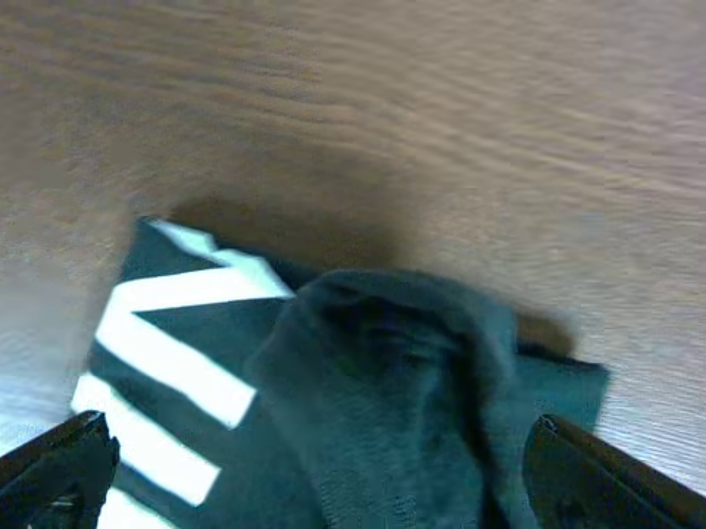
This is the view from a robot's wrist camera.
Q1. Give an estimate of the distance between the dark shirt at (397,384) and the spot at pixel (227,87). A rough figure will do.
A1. Approximately 15 cm

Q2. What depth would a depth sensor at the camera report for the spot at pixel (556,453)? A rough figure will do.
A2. Approximately 9 cm

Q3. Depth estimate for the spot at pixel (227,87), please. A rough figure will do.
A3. Approximately 20 cm

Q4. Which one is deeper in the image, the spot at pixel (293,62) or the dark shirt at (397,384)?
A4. The spot at pixel (293,62)

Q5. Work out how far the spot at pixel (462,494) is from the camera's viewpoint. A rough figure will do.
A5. Approximately 12 cm

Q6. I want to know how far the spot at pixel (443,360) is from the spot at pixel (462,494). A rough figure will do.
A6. Approximately 3 cm

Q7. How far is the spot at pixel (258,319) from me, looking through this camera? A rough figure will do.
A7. Approximately 16 cm

